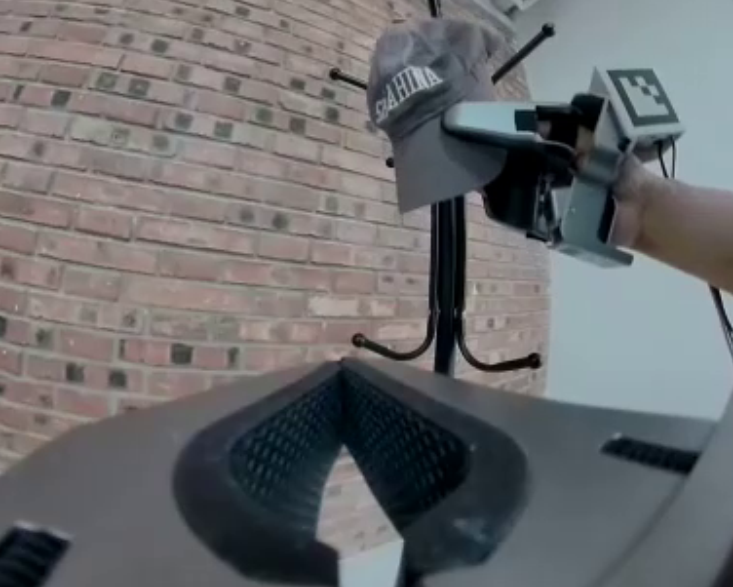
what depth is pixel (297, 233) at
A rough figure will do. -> 669 mm.
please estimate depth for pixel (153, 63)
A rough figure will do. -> 443 mm.
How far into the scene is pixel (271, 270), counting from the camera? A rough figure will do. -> 646 mm.
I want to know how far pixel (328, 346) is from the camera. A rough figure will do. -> 733 mm.
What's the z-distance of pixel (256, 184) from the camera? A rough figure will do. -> 609 mm.
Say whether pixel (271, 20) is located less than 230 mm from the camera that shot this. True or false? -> False.
